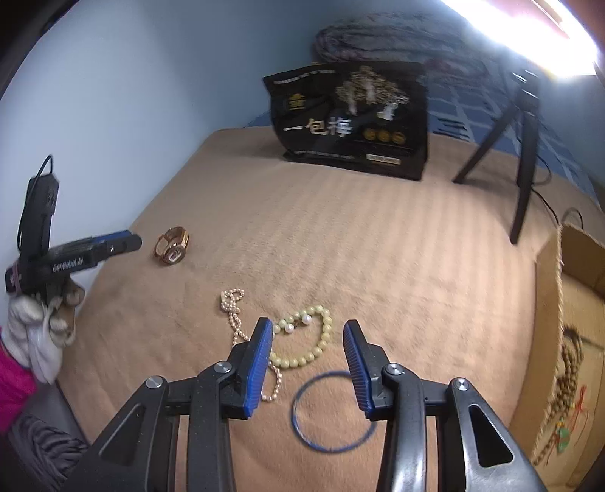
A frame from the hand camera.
<question>So how far is the surface at (123, 324) from the surface at (199, 152)? Report lengths in millimeters.</question>
<answer>They're about 444 mm apart.</answer>
<question>Give the depth of the surface at (166, 257) relative to the camera. Report lengths in millimeters.</question>
<answer>293 mm from the camera.</answer>
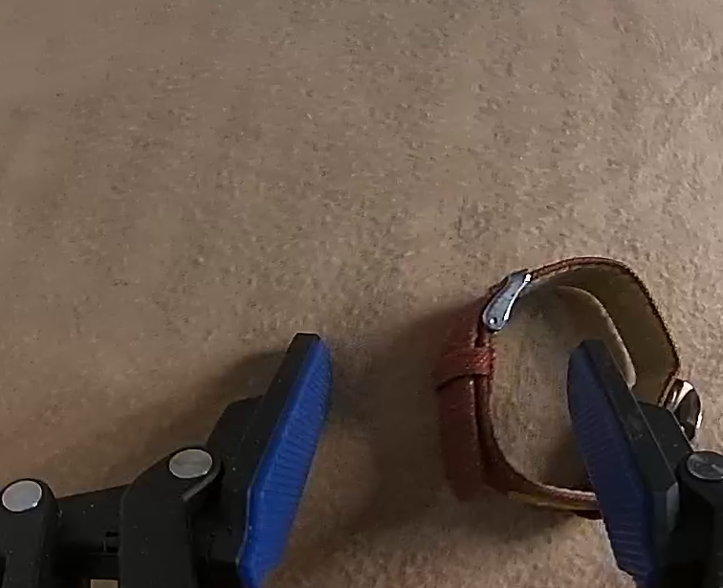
<question>So how far is the surface at (588, 156) from the surface at (580, 561)? Report lengths in millimeters.</question>
<answer>They're about 111 mm apart.</answer>
<question>Give the depth of the surface at (580, 561) relative to the camera. Report lengths in millimeters.</question>
<answer>121 mm from the camera.</answer>
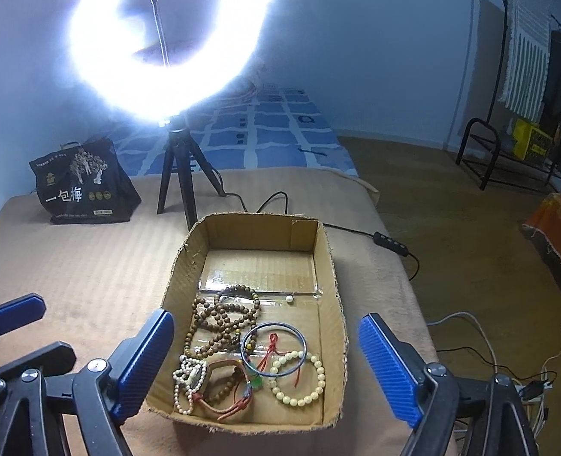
<question>So how far is the surface at (361, 194) from the surface at (335, 95)? Report lengths in millimeters.</question>
<answer>They're about 1257 mm apart.</answer>
<question>Give the depth of the surface at (314, 55) relative to the camera. Report lengths in millimeters.</question>
<answer>1332 mm from the camera.</answer>
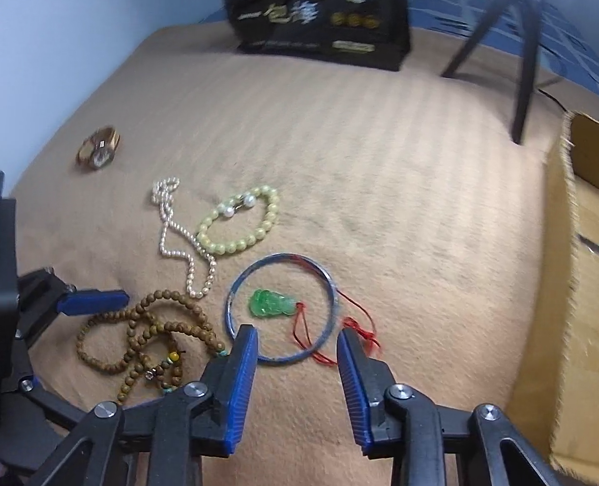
<question>So how far is the surface at (144, 362) from the surface at (323, 25)? Report lengths in millimeters.</question>
<answer>They're about 386 mm apart.</answer>
<question>Give the depth of the surface at (427, 236) relative to the camera. Report lengths in millimeters.</question>
<answer>192 mm from the camera.</answer>
